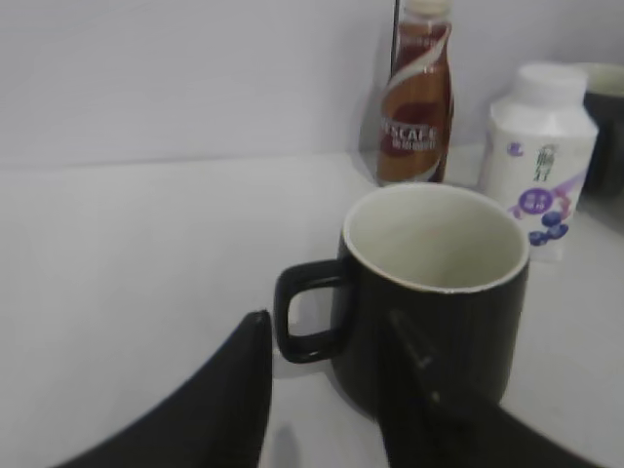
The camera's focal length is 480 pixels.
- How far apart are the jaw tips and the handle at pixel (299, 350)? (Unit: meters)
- 0.107m.
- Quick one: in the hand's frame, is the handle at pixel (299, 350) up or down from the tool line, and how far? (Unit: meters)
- 0.065m down.
